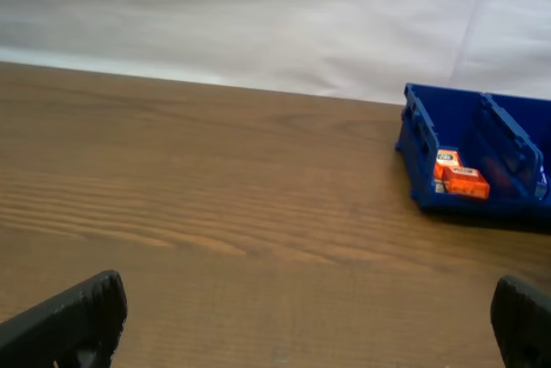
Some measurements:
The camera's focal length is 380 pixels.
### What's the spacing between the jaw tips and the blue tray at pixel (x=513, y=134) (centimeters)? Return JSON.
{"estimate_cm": 36.3}

